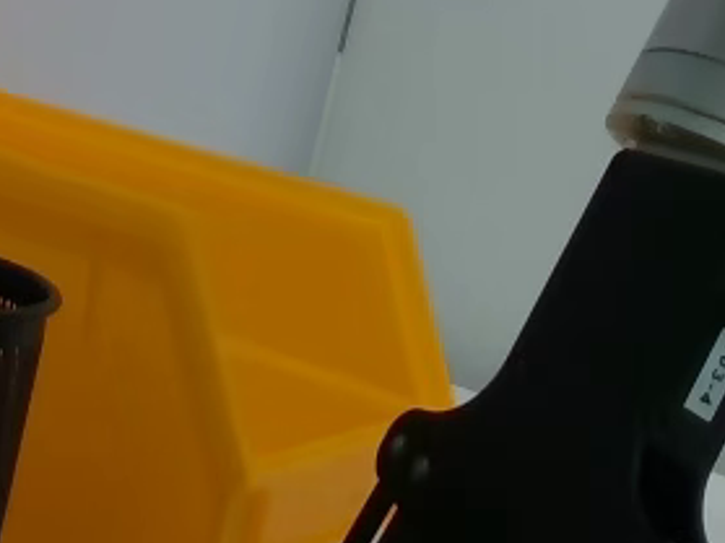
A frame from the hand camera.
hey which is further back, the surface at 640,274 or the surface at 105,432
the surface at 105,432
hey which is further back, the surface at 580,365 or the surface at 152,372
the surface at 152,372
hey which is further back, the surface at 32,450 or the surface at 175,6
the surface at 175,6
What is the depth value of the surface at 131,458?
approx. 418 millimetres
Please compute the straight-line distance between the surface at 152,372 and the surface at 175,6.
approx. 358 millimetres
What's the 3D distance the surface at 640,274 to the surface at 32,450?
approx. 192 millimetres
The surface at 131,458 and the surface at 580,365: distance?
approx. 148 millimetres
